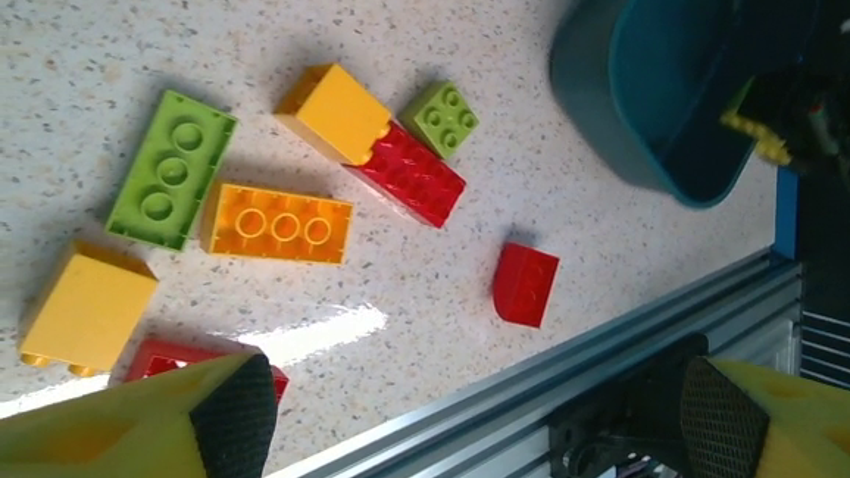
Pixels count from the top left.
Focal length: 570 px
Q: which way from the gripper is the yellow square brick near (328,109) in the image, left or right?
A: left
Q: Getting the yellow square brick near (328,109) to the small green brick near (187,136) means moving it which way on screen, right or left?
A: left
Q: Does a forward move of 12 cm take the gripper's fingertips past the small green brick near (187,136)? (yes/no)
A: No.
